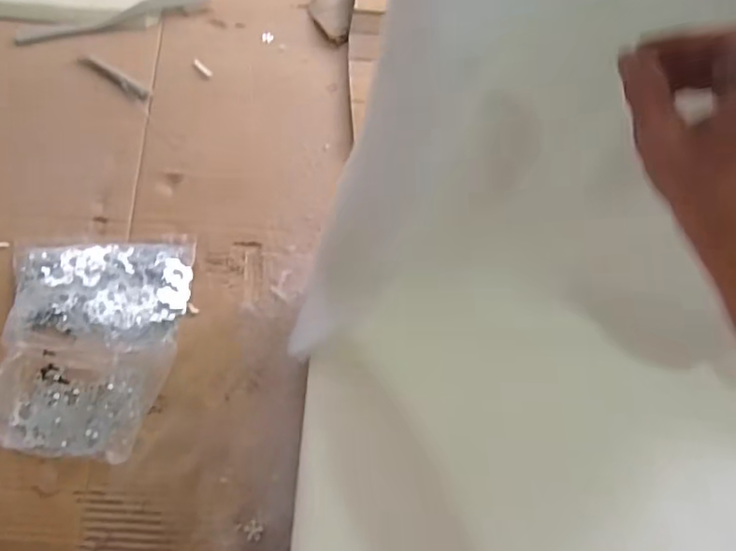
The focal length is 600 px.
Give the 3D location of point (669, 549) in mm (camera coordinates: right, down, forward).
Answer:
(263, 244, 668)

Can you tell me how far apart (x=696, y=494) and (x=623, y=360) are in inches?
4.95

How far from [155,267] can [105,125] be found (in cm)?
22.9

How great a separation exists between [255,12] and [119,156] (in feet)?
1.090

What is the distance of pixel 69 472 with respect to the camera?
0.577 m

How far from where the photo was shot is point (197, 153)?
0.755m

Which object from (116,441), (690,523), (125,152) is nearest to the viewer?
(116,441)

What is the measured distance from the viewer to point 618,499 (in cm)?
69.5

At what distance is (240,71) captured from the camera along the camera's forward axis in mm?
815

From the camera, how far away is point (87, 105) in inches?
29.20

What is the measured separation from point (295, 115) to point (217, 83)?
0.402 feet

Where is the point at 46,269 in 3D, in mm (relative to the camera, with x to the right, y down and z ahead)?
(-367, -5, 637)

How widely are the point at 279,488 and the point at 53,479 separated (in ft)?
0.717

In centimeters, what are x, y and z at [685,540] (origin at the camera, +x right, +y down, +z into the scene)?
(27.5, 23.2, 66.2)

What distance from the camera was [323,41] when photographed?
0.852 m

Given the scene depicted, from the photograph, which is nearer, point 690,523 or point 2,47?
point 690,523

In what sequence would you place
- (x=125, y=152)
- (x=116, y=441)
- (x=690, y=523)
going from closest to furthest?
1. (x=116, y=441)
2. (x=690, y=523)
3. (x=125, y=152)

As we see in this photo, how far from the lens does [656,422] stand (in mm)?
682

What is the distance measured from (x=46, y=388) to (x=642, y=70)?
0.592 m

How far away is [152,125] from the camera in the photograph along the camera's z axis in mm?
753

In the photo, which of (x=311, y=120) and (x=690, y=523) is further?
(x=311, y=120)

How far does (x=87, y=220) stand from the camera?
26.98 inches

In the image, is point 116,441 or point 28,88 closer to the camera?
point 116,441
